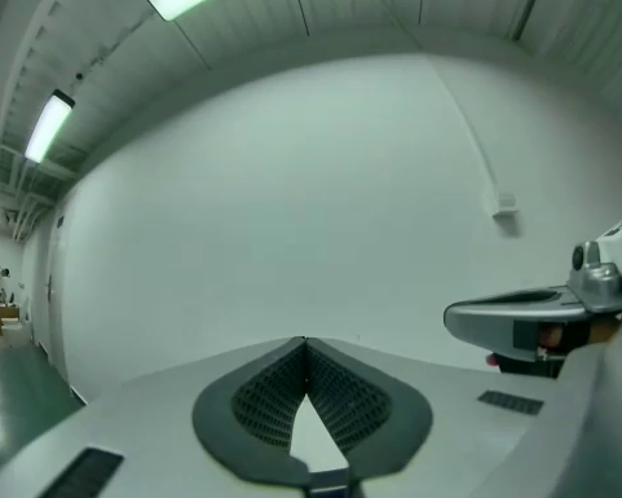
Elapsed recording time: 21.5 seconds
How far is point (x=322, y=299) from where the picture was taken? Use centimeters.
59.0

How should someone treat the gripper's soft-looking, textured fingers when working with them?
Let them close gently around an object, and avoid pressing them against anything sharp.

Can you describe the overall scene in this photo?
A dark gripper with textured inner surfaces points over a pale tabletop towards a large, plain wall. A grey device reaches in from the right, and bright lights hang from the ceiling. On the left, the room stretches back along a green floor.

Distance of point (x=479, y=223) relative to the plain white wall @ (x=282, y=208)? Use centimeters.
67.3

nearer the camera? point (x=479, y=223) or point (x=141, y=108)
point (x=479, y=223)

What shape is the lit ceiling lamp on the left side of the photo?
It is a long, narrow rectangle.

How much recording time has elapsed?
The elapsed recording time is 21.5 seconds.

